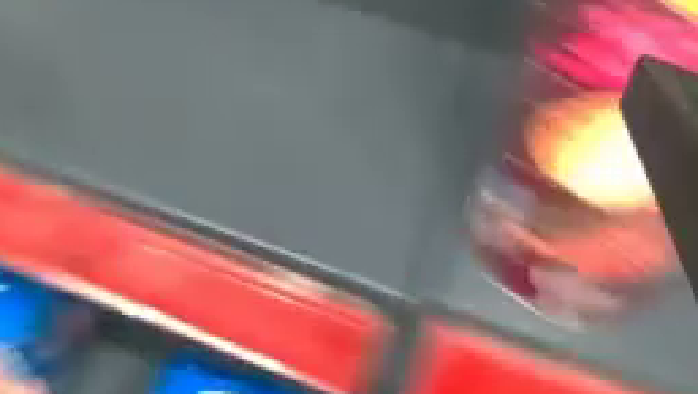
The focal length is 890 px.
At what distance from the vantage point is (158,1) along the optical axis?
395 mm

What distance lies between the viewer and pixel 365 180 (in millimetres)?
354

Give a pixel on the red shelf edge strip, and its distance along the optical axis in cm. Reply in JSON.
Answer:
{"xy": [148, 286], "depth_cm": 34.6}

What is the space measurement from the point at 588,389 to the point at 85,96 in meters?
0.22

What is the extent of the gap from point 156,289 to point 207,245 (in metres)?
0.03

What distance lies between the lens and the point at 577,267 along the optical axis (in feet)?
1.00

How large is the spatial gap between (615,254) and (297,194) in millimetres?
117

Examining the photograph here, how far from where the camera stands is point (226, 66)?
0.38 m

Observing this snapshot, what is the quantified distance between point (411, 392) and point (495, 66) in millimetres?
143

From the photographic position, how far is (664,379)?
1.068 ft

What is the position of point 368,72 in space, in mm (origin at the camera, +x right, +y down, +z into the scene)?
(7, -54, 382)

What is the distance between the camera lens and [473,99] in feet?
1.25

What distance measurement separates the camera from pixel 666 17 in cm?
23.3

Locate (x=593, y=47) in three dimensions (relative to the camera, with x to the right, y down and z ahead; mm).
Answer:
(66, -42, 253)

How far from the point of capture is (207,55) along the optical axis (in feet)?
1.25
